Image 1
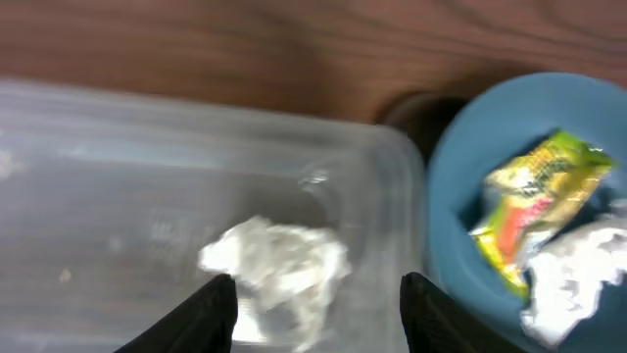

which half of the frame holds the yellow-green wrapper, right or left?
Right
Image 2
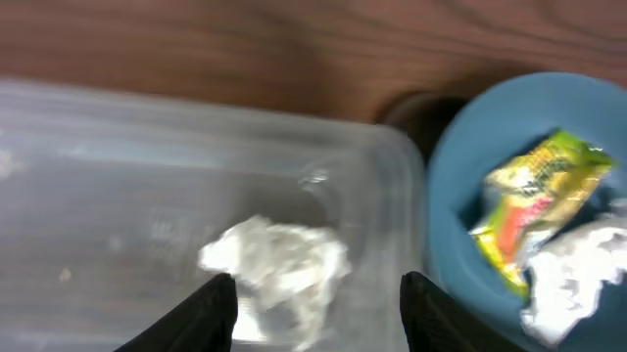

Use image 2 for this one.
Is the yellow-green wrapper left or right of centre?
Right
